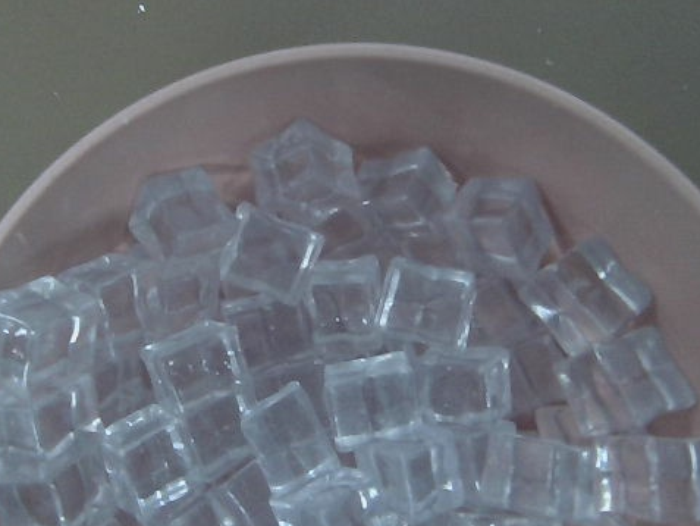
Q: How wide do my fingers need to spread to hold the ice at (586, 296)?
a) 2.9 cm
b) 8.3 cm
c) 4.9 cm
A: a)
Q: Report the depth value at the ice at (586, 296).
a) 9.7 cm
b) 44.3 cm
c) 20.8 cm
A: c)
